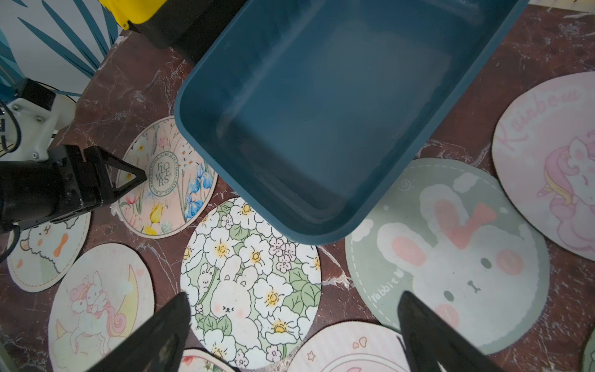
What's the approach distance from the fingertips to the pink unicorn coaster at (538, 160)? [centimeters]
14 cm.

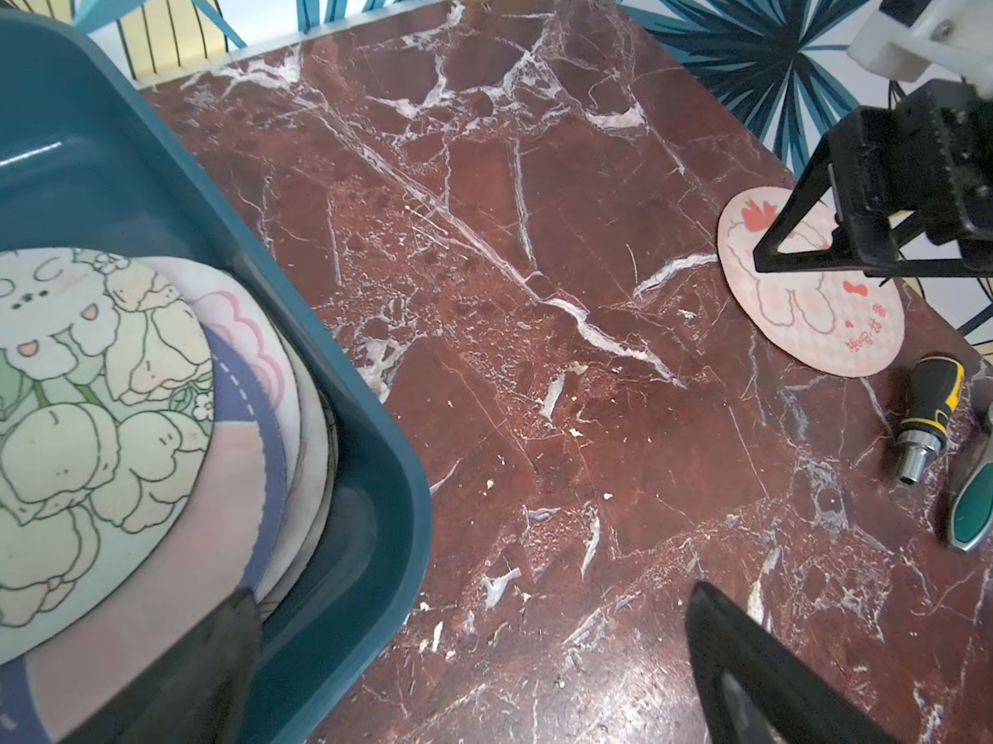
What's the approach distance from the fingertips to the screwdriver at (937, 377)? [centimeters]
23 cm.

